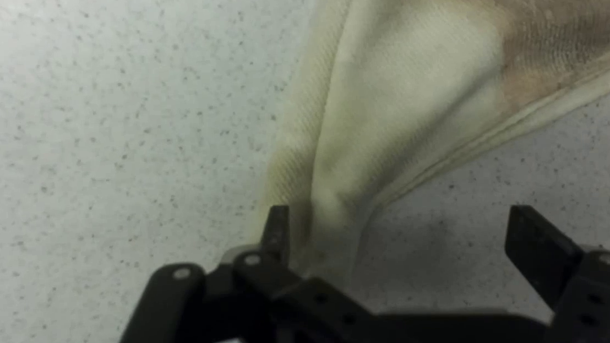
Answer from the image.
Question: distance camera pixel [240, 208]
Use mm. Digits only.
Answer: 192

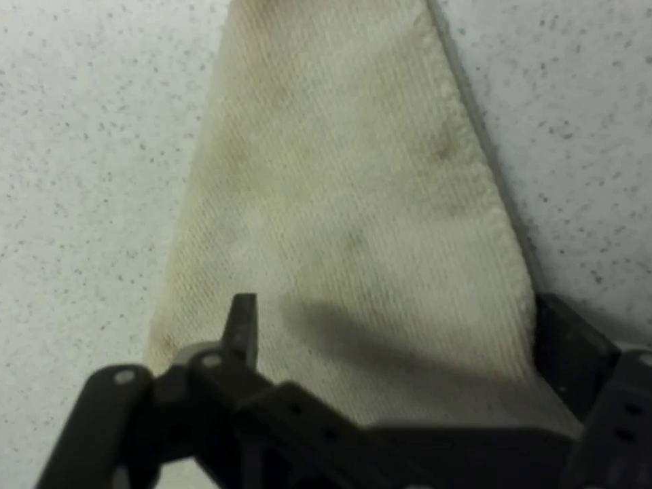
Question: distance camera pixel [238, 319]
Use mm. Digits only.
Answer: 136

